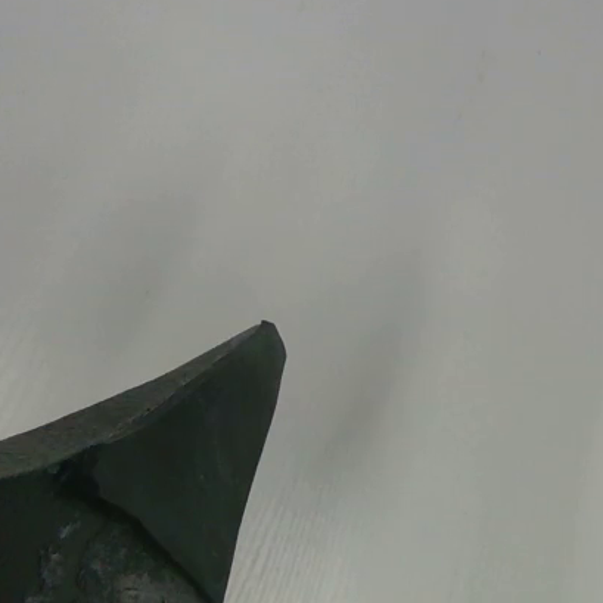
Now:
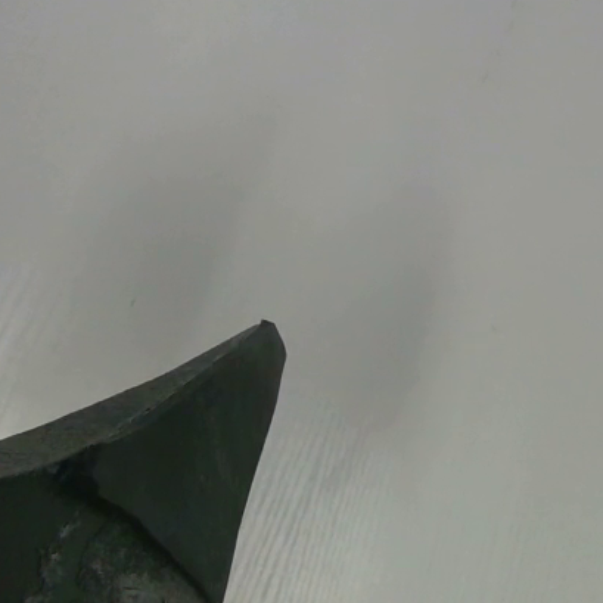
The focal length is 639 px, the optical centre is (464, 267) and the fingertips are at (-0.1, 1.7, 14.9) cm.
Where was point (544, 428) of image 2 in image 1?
[513, 435]
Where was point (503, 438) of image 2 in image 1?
[474, 443]
